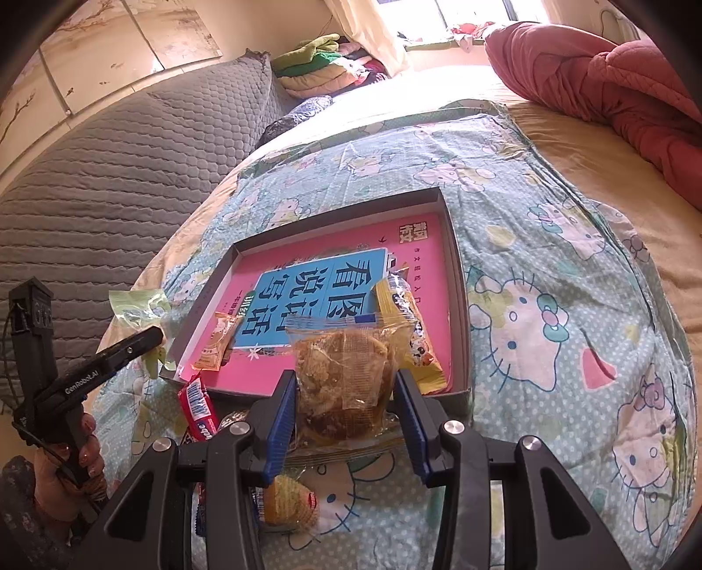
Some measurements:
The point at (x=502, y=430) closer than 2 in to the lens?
nope
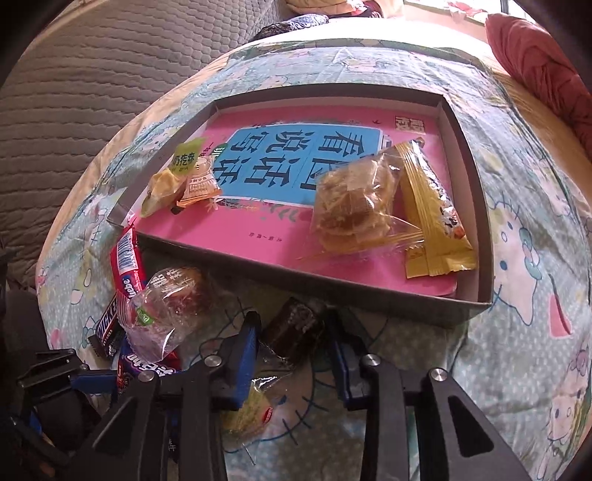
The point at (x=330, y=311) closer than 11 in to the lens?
yep
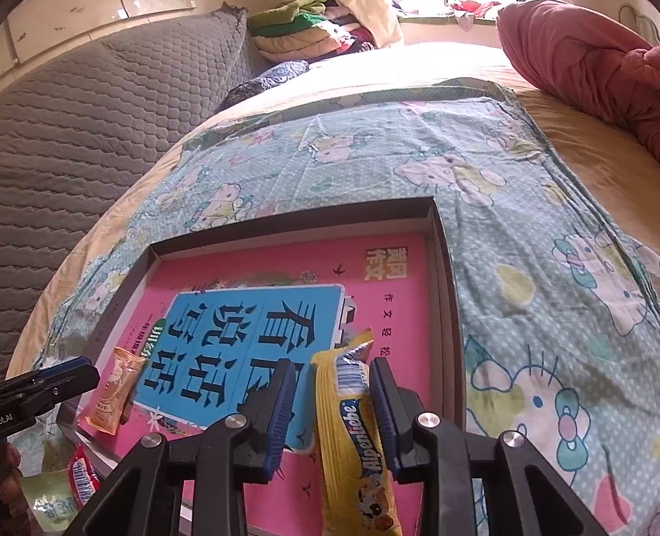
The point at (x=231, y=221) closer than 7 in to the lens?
nope
